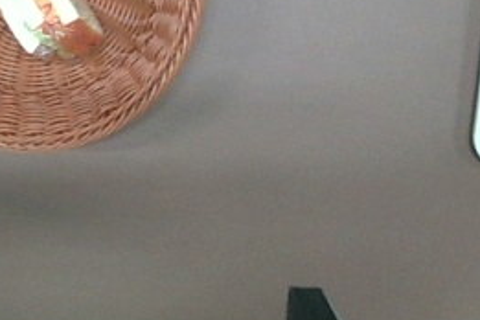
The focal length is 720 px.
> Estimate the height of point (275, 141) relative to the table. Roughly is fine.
Around 0.00 m
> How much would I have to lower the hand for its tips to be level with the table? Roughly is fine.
Around 0.49 m
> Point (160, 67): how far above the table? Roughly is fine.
Around 0.05 m
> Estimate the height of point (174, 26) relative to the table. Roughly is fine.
Around 0.05 m
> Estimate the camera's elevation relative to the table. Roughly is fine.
Around 0.64 m
